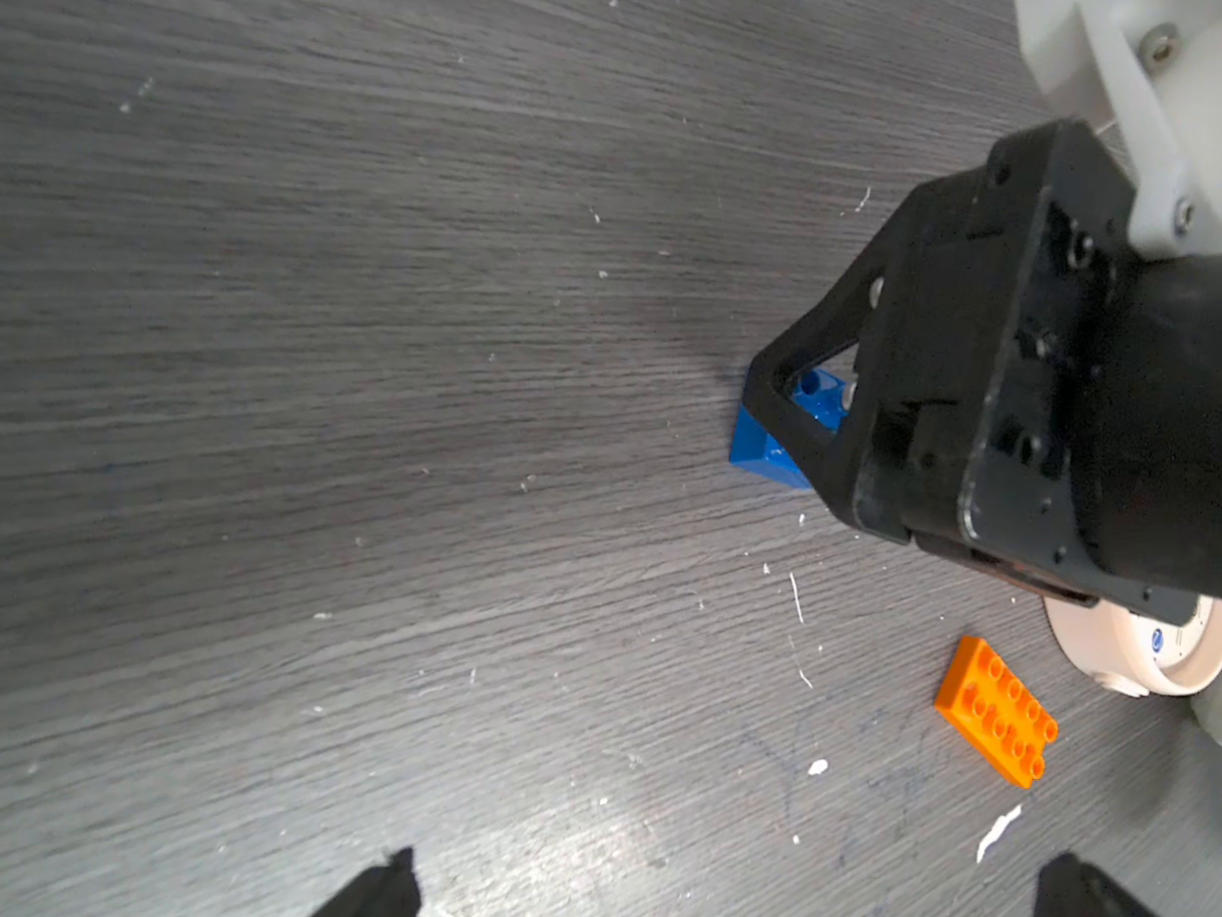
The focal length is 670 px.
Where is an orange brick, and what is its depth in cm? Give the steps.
Pixel: (988, 705)
Endpoints: (968, 740), (1023, 685)
Size in pixels = sqrt((1023 - 968)^2 + (740 - 685)^2) = 78 px
Physical size: about 3.1 cm
Depth = focal length * physical size / size in pixels = 670 * 3.1 / 78 = 26.6 cm
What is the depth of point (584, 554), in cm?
18.5
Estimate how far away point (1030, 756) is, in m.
0.281
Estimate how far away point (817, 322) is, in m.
0.158
